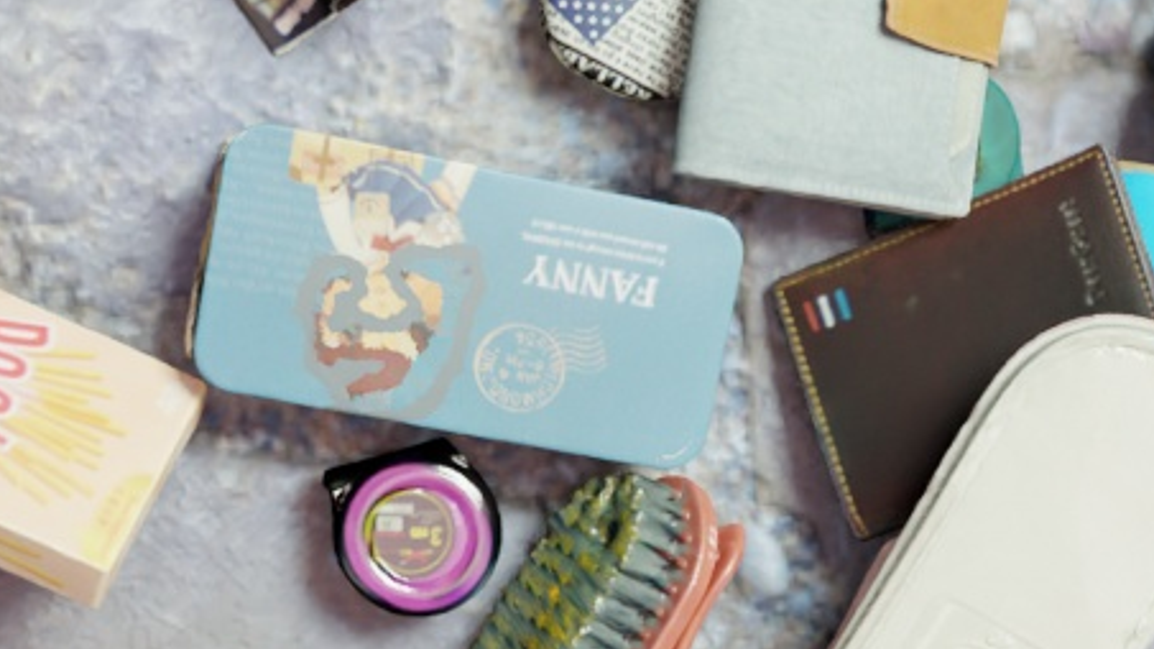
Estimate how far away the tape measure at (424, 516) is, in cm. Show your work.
Endpoints: (330, 524), (501, 524)
Actual size ≈ 5.7 cm
Apparent size = 501 − 330 = 171 px
Focal length ≈ 2340 px
Distance = focal length × actual size ÷ apparent size = 2340 × 5.7 ÷ 171 = 78.0 cm
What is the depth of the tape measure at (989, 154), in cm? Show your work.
Endpoints: (1008, 94), (872, 239)
Actual size ≈ 6.7 cm
Apparent size = √((1008 − 872)² + (239 − 94)²) = 199 px
Distance = focal length × actual size ÷ apparent size = 2340 × 6.7 ÷ 199 = 78.8 cm
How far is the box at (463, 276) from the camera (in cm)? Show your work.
Endpoints: (203, 248), (729, 346)
Actual size ≈ 17.4 cm
Apparent size = √((729 − 203)² + (346 − 248)²) = 535 px
Distance = focal length × actual size ÷ apparent size = 2340 × 17.4 ÷ 535 = 76.1 cm
